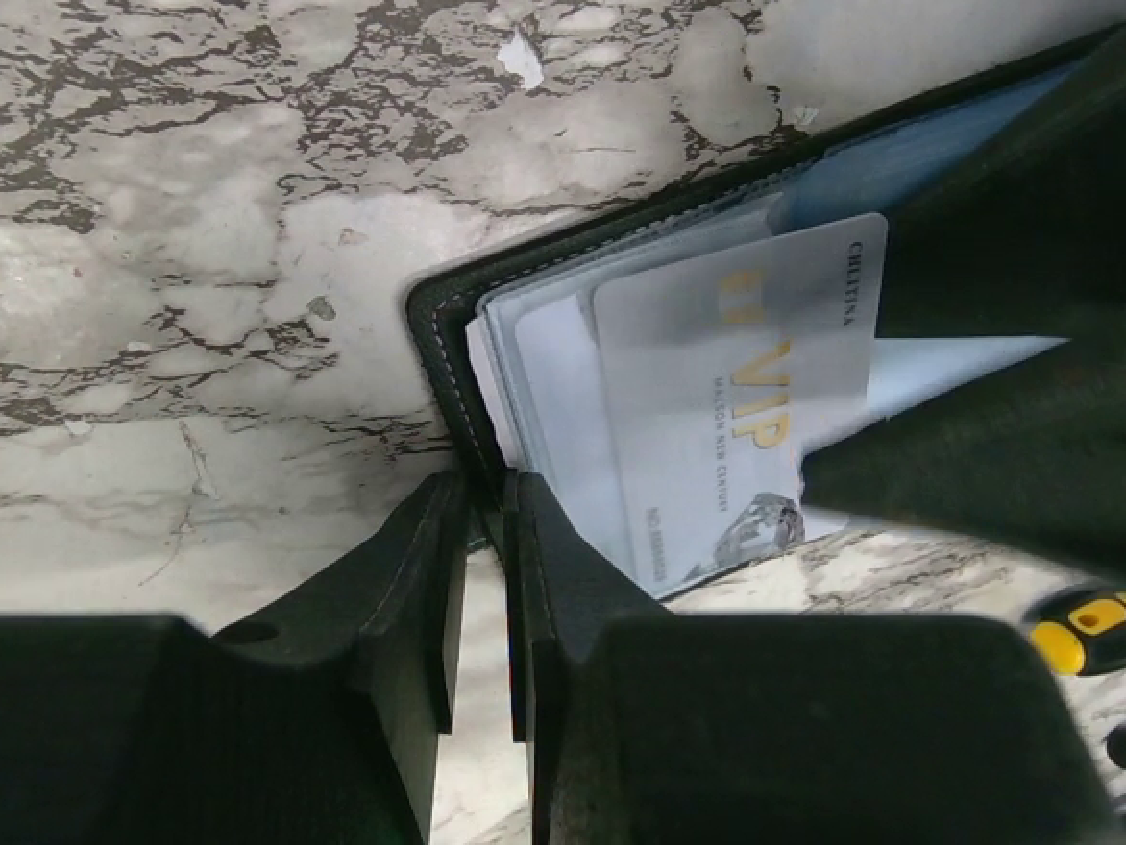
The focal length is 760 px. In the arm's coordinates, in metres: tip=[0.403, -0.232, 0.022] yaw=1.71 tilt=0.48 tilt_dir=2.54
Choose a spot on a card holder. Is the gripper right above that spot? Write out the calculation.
Card holder: pixel (442, 302)
Going straight down, the gripper lands at: (485, 488)
Error right in the picture ≈ -0.006 m
Error up in the picture ≈ 0.040 m
Picture right, in the arm's axes = (cos(yaw), sin(yaw)) = (cos(1.71), sin(1.71)) = (-0.139, 0.990)
Picture up, in the arm's axes = (-sin(yaw), cos(yaw)) = (-0.990, -0.139)
Move = error right × picture right + error up × picture up = -0.006 × (-0.139, 0.990) + 0.040 × (-0.990, -0.139) = (-0.039, -0.011) m
Target = tip + move = (0.403, -0.232) + (-0.039, -0.011) = (0.364, -0.243) m
Distance to move = √((-0.039)² + (-0.011)²) = 0.041 m
Lined up (within 0.02 m)? 0.041 ≥ 0.02, so no
